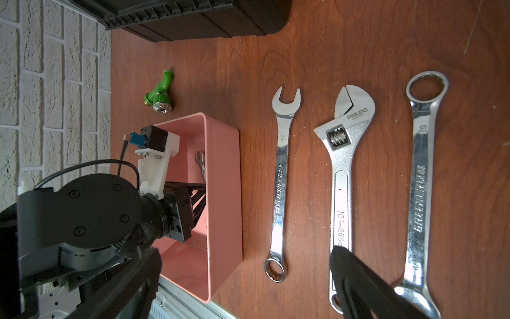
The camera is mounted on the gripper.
1. How far left or right should I steer the arm to line up with the adjustable wrench at column 340, row 133, in centimetres? A rough figure will do.
right 10 centimeters
2. Determine the axial distance between the fingertips and the adjustable wrench at column 340, row 133. Use centimetres. A rough figure will do.
roughly 13 centimeters
3. In the wrist-mounted camera's frame, is an up or a down shift needed to point at the adjustable wrench at column 340, row 133?
up
4. which way in the cam pic up or down so the jaws face the pink box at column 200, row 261
down
